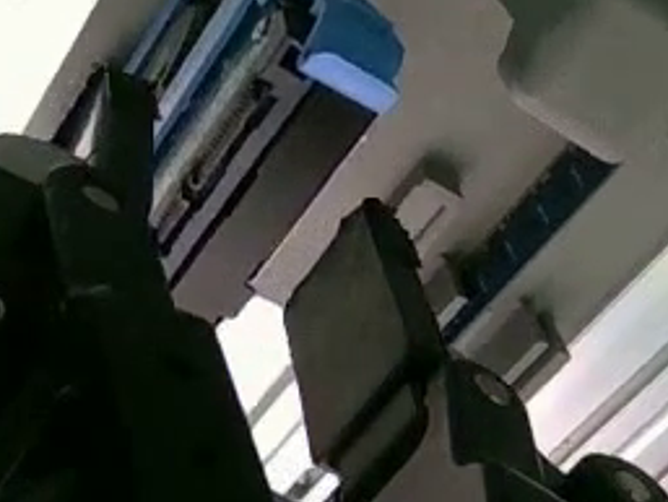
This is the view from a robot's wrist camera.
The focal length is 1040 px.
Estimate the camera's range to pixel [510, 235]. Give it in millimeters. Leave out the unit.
362
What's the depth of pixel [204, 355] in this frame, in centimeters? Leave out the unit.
9.1
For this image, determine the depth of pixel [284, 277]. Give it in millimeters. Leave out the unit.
372
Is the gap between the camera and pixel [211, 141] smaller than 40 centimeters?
yes
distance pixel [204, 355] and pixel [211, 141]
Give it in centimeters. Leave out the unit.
10.1
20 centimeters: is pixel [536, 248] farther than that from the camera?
yes
